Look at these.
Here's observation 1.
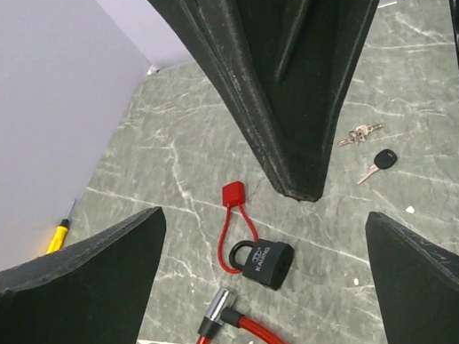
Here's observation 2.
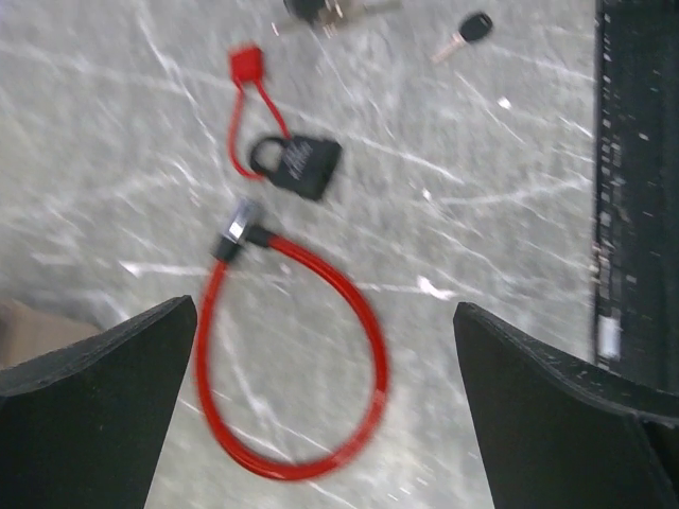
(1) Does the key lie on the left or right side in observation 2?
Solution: right
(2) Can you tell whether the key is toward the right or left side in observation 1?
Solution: right
